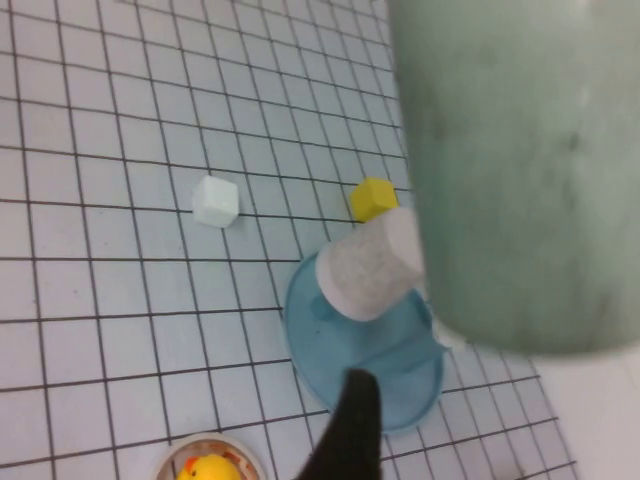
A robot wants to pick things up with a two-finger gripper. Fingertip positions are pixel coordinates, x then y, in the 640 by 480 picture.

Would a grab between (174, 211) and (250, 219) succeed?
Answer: Yes

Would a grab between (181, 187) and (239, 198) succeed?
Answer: Yes

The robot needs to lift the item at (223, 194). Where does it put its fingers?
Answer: [[181, 199], [241, 212]]

